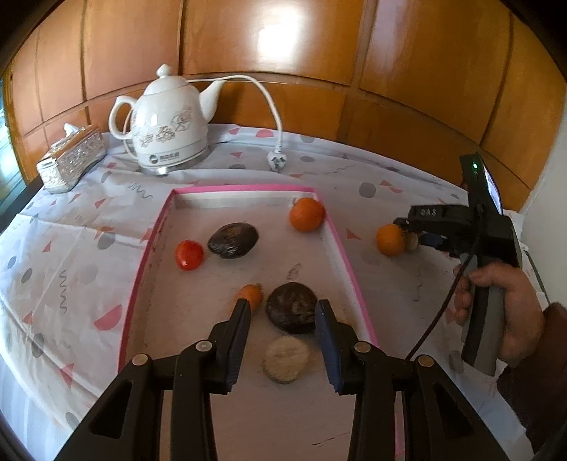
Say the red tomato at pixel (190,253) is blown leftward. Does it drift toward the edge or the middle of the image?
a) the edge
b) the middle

a

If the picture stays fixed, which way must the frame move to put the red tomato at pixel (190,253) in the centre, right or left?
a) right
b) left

b

